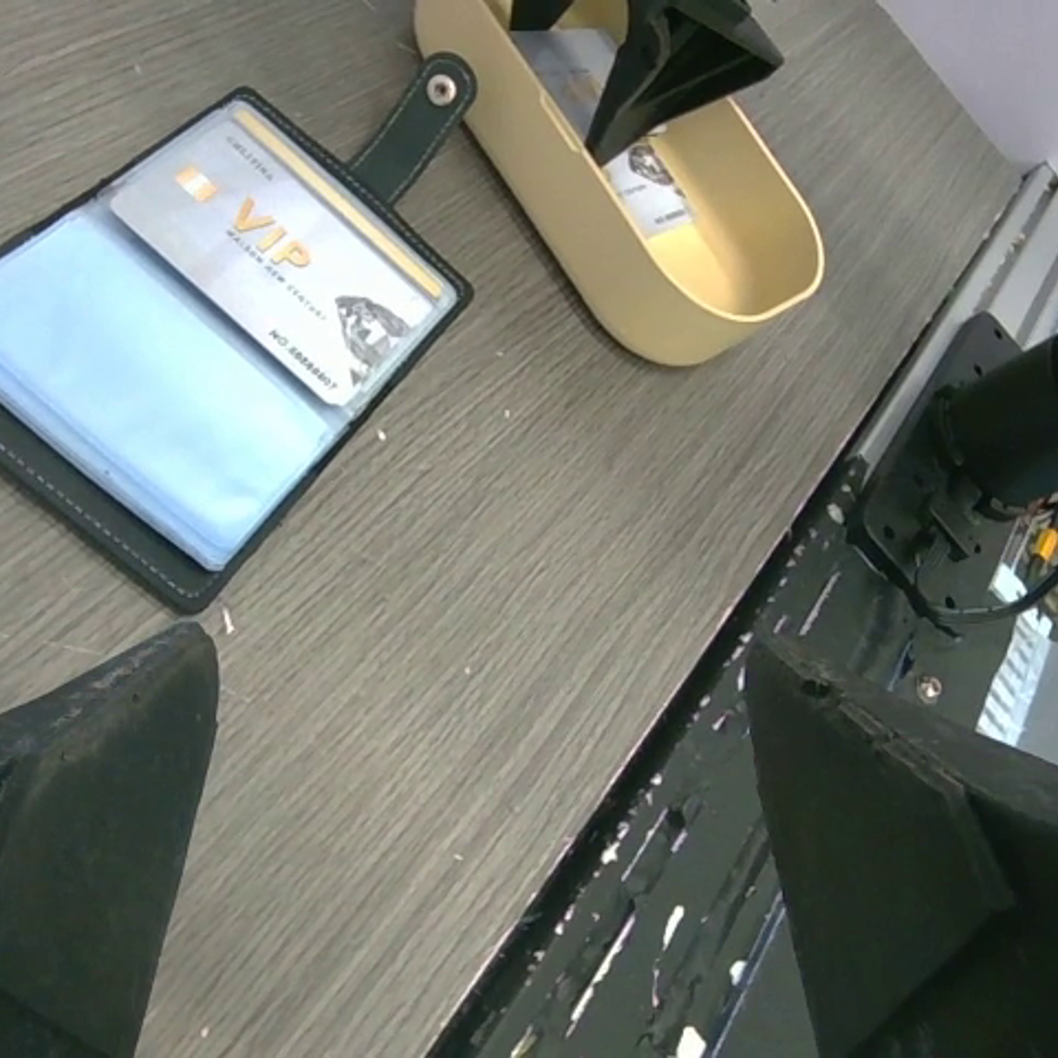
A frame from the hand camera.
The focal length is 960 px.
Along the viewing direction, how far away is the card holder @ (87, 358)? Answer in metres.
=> 0.248
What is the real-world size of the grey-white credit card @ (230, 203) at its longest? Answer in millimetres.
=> 94
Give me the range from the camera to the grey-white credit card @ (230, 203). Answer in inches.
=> 11.2
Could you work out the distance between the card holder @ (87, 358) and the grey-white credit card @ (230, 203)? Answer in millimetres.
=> 70
